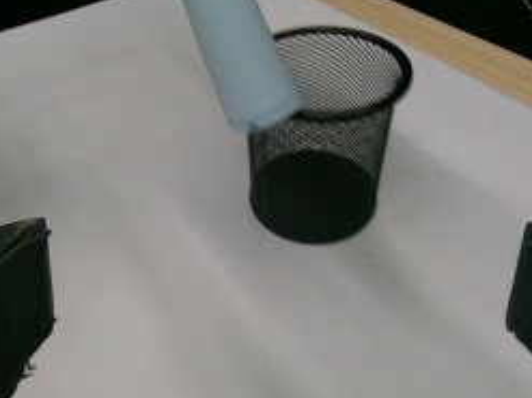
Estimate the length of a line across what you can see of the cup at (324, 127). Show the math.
True size ~ 12.8 cm
Opposite edges: (295, 240), (350, 28)
Apparent size = sqrt((350 - 295)**2 + (240 - 28)**2) = 219 px
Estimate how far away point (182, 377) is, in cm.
23.5
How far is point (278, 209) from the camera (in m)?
0.279
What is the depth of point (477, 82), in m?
0.387
